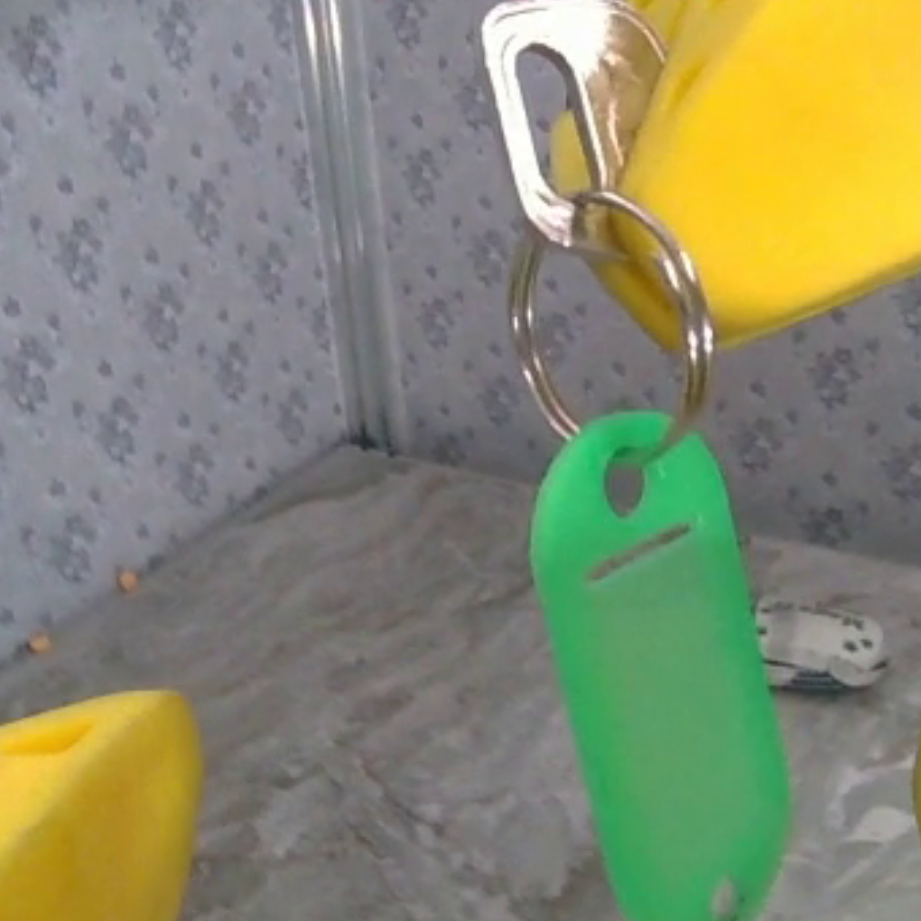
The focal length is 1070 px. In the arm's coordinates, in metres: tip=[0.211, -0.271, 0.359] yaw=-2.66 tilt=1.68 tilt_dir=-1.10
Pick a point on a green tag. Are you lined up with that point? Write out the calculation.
Green tag: at (646, 591)
Going straight down, the gripper lands at: (556, 751)
Error right in the picture ≈ 0.010 m
Error up in the picture ≈ 0.010 m
Picture right, in the arm's axes = (cos(yaw), sin(yaw)) = (cos(-2.66), sin(-2.66)) = (-0.886, -0.463)
Picture up, in the arm's axes = (-sin(yaw), cos(yaw)) = (0.463, -0.886)
Move = error right · picture right + error up · picture up = 0.010 · (-0.886, -0.463) + 0.010 · (0.463, -0.886) = (-0.004, -0.013) m
Target = tip + move = (0.211, -0.271) + (-0.004, -0.013) = (0.207, -0.284) m
Length of the move = √((-0.004)² + (-0.013)²) = 0.014 m
Lined up (within 0.02 m)? 0.014 < 0.02, so yes
